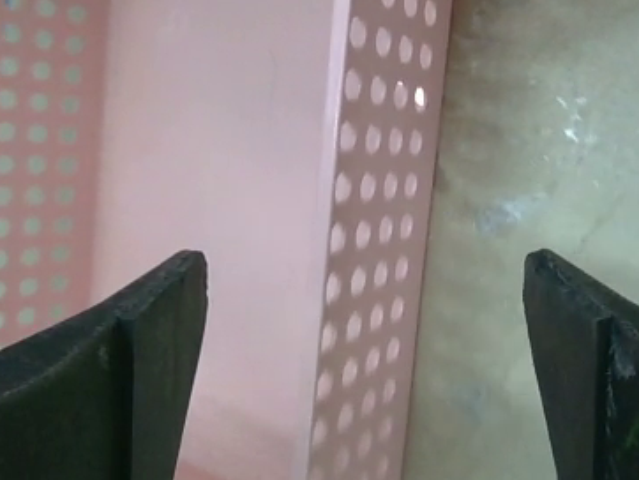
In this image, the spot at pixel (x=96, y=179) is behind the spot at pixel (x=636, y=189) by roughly 15.4 cm.
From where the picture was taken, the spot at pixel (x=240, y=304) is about 31.9 cm away.
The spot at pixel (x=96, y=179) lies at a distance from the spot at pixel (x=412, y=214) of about 19.8 cm.
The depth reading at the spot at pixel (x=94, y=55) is 35.6 cm.
